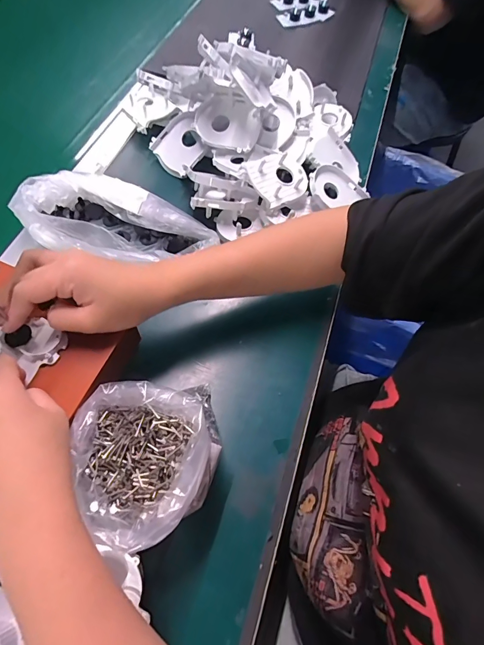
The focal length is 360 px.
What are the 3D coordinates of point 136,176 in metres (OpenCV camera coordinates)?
(-0.154, -0.213, 0.528)

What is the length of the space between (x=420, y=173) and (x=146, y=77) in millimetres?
575

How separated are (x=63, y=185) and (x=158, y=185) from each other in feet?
0.426

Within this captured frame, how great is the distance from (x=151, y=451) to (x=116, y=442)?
0.090 feet

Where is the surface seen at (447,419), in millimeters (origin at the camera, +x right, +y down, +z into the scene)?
(115, 54, 204)

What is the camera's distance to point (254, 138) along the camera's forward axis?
1.538ft

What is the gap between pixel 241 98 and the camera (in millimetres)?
464

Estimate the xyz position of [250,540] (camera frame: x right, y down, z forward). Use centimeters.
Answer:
(0.7, 18.4, 30.5)

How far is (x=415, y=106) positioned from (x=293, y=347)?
854 mm

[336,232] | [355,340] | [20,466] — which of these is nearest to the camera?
[20,466]

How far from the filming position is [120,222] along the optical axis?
44.4 cm

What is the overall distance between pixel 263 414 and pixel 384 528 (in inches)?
6.23

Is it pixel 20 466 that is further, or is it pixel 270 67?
pixel 270 67

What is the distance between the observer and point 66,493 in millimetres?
211

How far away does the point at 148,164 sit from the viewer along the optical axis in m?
0.516

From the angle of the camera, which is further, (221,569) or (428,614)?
(221,569)

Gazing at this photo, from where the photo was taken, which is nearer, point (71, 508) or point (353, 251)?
point (71, 508)

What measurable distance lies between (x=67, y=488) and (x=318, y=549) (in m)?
0.221

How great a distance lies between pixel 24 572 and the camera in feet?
0.600

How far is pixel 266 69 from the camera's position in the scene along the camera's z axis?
1.493 feet

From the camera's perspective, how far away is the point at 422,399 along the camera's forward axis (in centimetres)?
21.7

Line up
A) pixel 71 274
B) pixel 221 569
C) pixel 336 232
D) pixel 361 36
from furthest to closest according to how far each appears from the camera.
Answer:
pixel 361 36 → pixel 336 232 → pixel 221 569 → pixel 71 274

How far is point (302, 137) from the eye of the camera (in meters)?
0.491
